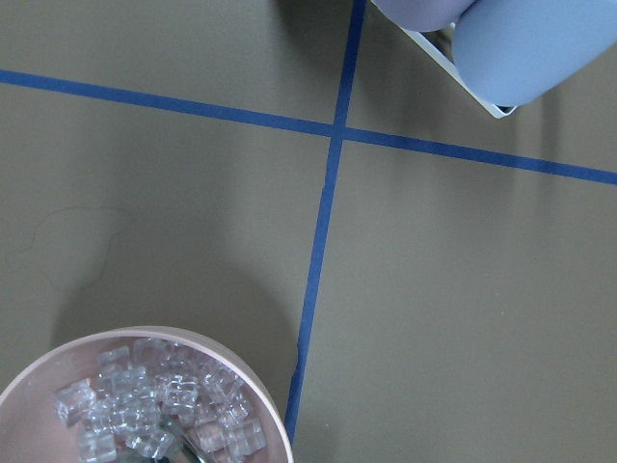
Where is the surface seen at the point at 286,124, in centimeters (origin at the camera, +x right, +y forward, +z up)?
(-1.9, 36.0, 8.5)

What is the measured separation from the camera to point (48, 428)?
1.063ft

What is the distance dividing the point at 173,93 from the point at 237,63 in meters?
0.057

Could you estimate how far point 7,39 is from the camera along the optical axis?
13.62 inches

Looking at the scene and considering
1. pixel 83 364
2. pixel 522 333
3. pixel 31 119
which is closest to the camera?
pixel 83 364

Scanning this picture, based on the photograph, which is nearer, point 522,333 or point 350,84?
point 350,84

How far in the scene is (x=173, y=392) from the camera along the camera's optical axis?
1.083 ft

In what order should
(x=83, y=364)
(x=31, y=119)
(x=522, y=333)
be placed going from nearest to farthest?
(x=83, y=364) < (x=31, y=119) < (x=522, y=333)

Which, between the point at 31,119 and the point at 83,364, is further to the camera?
the point at 31,119

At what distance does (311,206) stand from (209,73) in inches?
5.26

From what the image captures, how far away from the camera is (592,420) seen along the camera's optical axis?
0.392 m

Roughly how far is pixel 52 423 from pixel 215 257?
0.553 ft

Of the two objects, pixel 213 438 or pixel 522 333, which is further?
pixel 522 333

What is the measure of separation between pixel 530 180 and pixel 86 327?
1.273 ft

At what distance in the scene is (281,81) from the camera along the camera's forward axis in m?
0.358

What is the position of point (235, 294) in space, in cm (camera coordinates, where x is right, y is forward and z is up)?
(-6.1, 37.0, -5.4)

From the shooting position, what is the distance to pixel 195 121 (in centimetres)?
35.7

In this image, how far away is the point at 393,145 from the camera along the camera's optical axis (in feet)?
1.200

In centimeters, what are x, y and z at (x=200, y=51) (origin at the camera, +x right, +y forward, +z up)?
(-8.7, 35.3, 14.1)

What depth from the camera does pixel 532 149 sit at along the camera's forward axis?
0.371 metres

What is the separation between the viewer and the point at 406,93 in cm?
36.3

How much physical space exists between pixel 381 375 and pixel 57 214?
298 millimetres

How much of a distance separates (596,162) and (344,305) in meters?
0.244
